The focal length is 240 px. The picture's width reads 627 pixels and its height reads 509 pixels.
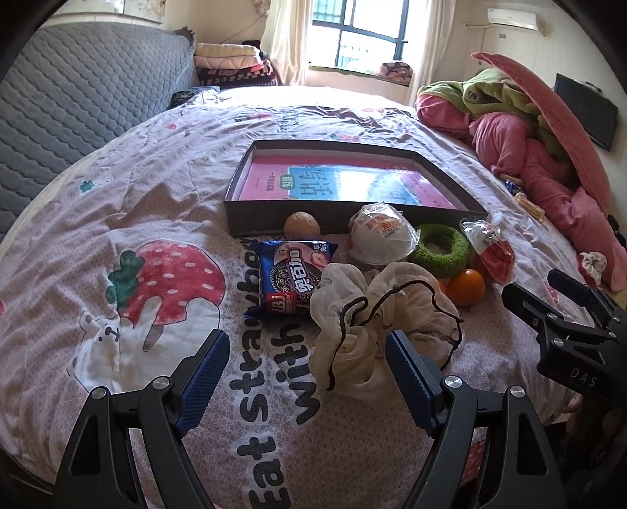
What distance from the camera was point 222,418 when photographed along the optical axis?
11.2 cm

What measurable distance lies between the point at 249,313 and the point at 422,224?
18.7cm

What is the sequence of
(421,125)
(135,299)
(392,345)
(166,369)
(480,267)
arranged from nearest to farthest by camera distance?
1. (392,345)
2. (166,369)
3. (135,299)
4. (480,267)
5. (421,125)

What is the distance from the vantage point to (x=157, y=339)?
0.14 m

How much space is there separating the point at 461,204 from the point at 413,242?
7.83 inches

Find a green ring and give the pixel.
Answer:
(441, 247)

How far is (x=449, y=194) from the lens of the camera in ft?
1.01

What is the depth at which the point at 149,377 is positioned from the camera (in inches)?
4.64

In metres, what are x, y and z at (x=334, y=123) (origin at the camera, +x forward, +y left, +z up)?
(0.573, -0.067, 0.397)

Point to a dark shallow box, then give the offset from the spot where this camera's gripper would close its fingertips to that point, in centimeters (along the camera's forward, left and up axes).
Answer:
(235, 219), offset (8.6, 6.9, 8.1)

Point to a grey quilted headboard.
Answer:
[78,98]

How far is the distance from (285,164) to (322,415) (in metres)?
0.34

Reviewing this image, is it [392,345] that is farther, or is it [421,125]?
[421,125]

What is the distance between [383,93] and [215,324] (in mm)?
3198

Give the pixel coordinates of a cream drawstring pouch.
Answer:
(376, 313)

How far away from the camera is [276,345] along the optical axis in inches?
5.97

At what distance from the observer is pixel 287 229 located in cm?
20.2

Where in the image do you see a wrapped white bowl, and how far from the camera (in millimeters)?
(382, 239), 160 millimeters

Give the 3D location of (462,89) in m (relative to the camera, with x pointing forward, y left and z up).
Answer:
(0.683, -0.676, 0.795)

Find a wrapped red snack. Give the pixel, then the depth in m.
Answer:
[492, 247], 0.174 m

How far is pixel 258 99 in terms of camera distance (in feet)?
2.56

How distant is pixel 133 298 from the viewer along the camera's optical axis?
157mm

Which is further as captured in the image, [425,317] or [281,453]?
[425,317]
